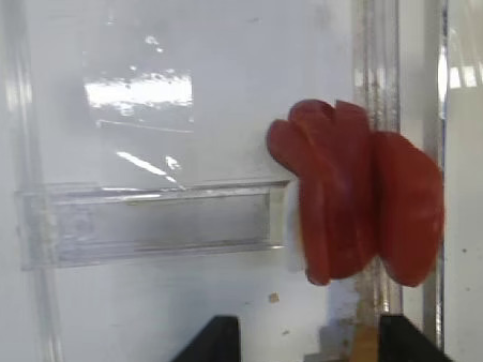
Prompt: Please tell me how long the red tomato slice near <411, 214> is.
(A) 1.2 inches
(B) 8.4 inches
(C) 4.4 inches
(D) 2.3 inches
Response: D

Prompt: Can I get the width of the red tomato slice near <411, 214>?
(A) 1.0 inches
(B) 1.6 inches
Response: A

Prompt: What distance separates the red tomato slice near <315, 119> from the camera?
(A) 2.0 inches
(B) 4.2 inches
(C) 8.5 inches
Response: C

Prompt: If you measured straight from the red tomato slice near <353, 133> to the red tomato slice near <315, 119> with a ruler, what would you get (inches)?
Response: 0.7 inches

